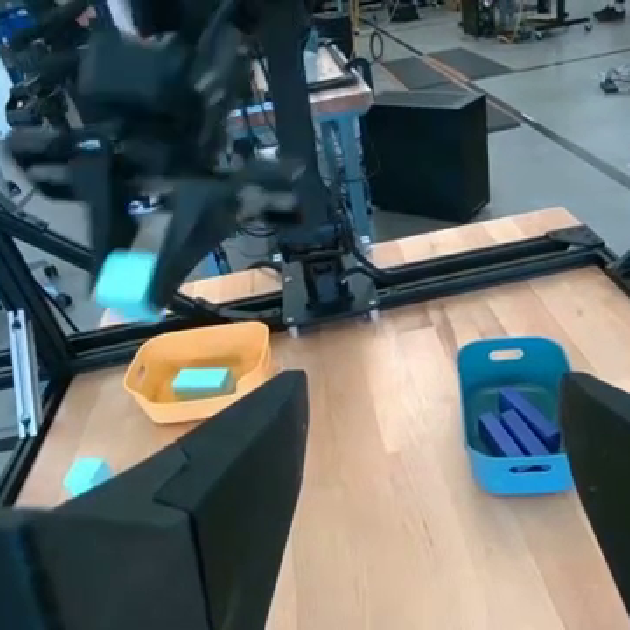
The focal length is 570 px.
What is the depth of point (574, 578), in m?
0.421
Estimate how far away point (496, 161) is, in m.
3.411
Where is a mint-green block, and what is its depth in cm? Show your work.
Location: (90, 464)
Opposite edges: (66, 484), (106, 463)
Size in the image = √((106 − 66)² + (484 − 463)²) = 45 px
Real size ≈ 4.2 cm
Distance = focal length × real size ÷ size in the image = 570 × 4.2 ÷ 45 = 53.2 cm
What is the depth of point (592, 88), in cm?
441.6
